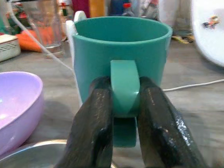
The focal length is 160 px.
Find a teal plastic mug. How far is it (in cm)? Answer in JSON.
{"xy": [122, 62], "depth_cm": 9.4}
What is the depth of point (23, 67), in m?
0.416
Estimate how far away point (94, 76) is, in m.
0.109
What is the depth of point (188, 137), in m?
0.061
